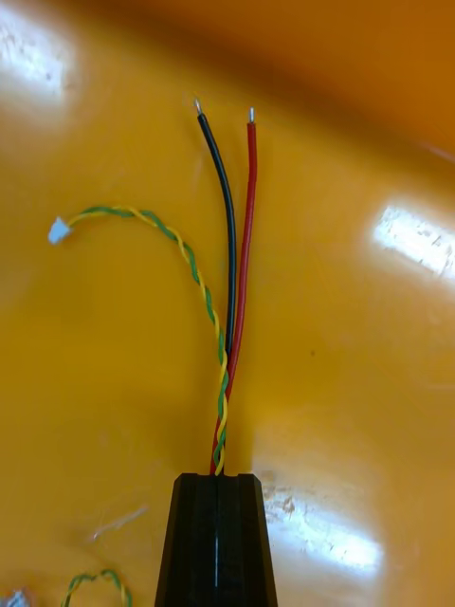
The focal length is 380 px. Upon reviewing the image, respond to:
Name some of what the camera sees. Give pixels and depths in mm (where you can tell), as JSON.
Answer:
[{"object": "red wire", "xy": [244, 285]}, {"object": "black wire", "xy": [230, 247]}, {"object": "small white plug", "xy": [59, 230], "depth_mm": 96}]

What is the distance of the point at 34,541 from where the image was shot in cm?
11.9

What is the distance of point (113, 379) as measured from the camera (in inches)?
4.16

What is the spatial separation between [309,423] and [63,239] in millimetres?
86

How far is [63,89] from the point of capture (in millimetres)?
88

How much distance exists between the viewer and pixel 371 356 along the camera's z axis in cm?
10.5

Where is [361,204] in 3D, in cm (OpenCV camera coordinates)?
(3.6, -2.5, 9.5)

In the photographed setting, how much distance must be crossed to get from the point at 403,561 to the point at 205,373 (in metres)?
0.094

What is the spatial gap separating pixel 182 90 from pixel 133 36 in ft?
0.051

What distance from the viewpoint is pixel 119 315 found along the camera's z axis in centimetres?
10.1

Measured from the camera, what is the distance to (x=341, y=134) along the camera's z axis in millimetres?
90

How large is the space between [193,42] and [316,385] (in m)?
0.092

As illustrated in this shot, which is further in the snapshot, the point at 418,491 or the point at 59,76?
the point at 418,491

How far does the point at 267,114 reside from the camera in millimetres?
89

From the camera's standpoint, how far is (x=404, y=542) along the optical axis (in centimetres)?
12.1

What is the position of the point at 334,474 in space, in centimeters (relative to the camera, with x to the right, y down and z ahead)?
(3.5, 5.3, 11.4)

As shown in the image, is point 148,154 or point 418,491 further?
point 418,491
